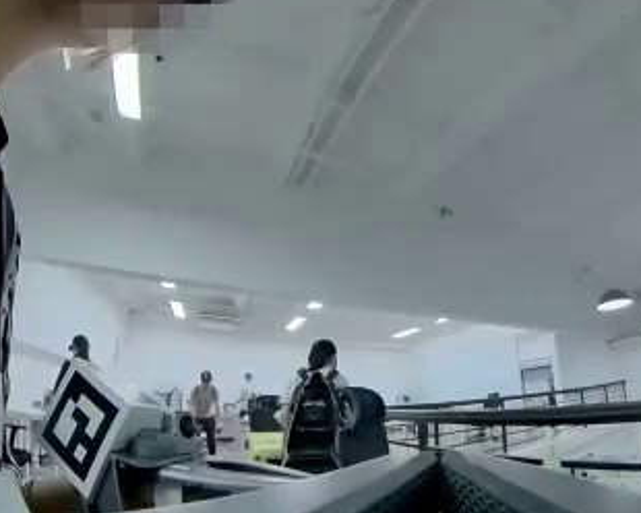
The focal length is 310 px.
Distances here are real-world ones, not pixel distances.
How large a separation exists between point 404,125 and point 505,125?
1030mm

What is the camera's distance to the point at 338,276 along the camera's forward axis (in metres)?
3.703

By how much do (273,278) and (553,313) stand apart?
471.0 centimetres

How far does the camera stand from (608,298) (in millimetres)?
3025

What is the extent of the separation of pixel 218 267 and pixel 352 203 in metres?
1.695

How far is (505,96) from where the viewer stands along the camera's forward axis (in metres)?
2.375

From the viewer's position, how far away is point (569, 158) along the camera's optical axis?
275.5 centimetres

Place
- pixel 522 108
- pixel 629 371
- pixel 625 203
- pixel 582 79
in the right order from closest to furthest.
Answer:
pixel 582 79 → pixel 522 108 → pixel 625 203 → pixel 629 371

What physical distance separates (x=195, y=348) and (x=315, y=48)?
6.071 meters

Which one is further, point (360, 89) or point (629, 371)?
point (629, 371)

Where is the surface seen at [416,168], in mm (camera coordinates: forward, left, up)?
(3442, -1043, 1029)

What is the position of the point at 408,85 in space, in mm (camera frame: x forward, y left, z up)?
(2548, -673, 1516)

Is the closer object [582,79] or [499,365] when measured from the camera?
[582,79]

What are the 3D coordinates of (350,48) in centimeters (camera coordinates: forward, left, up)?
(219.9, -12.7, 155.1)

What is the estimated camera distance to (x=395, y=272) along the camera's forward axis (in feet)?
12.743

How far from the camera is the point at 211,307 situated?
6.722m

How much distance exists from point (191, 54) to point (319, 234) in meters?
2.168

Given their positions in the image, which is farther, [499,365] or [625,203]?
[499,365]

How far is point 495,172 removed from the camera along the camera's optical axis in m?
3.276

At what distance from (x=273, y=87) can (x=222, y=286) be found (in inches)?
75.96

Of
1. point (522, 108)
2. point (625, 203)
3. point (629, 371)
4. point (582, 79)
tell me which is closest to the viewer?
point (582, 79)

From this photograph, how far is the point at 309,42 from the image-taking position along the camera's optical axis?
2.219m

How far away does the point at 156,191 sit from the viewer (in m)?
3.388
